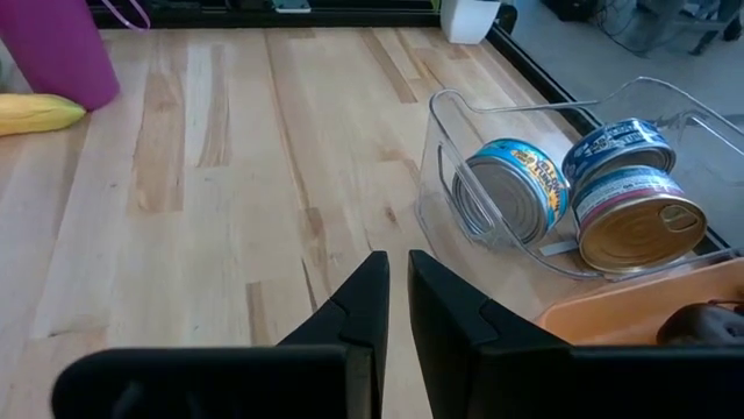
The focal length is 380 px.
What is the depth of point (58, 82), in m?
0.348
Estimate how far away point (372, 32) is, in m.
0.575
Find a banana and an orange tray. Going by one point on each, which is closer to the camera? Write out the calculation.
Banana: at (31, 112), depth ≈ 33.2 cm
Orange tray: at (619, 318), depth ≈ 25.9 cm
Depths: 25.9 < 33.2
Answer: orange tray
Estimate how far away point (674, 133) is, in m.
0.339
